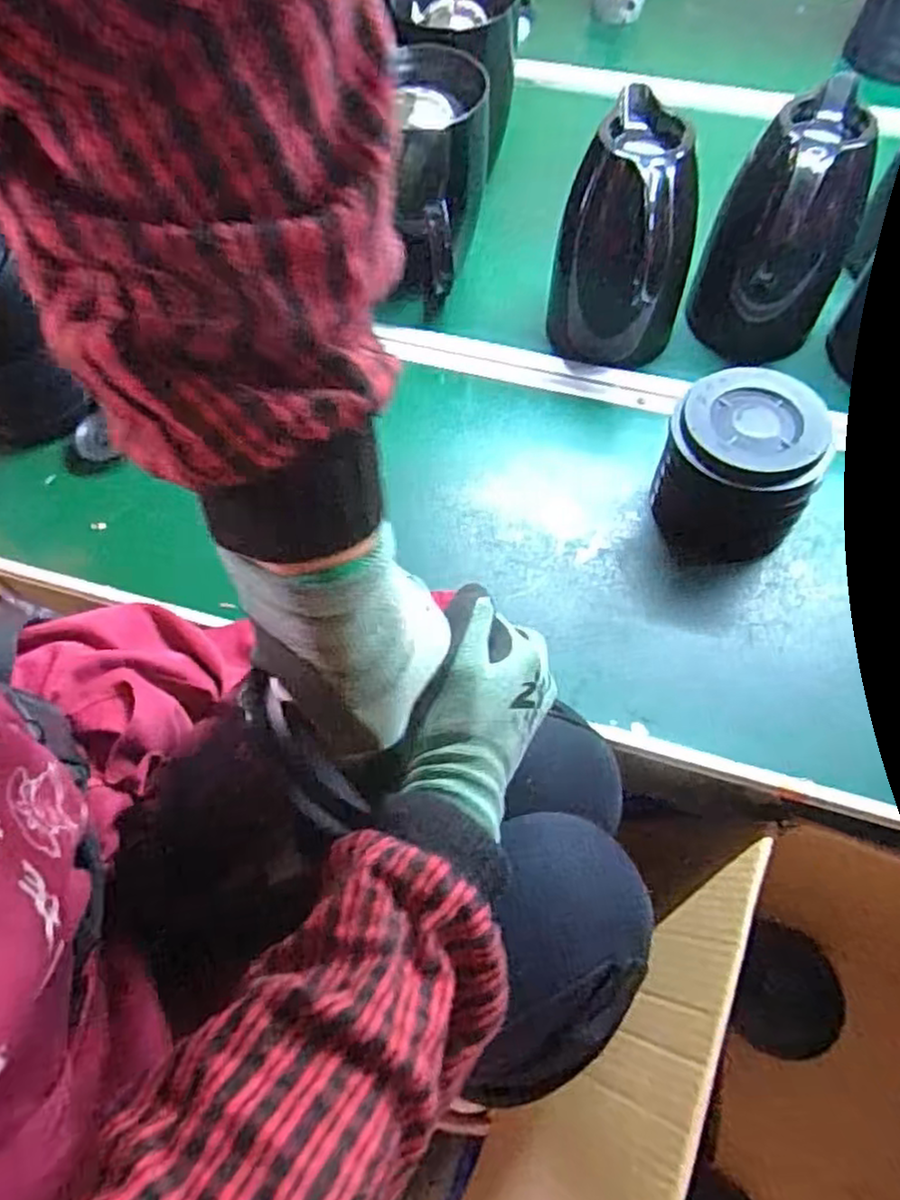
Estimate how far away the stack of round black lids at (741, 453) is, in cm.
59.7
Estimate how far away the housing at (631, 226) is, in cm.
66.1
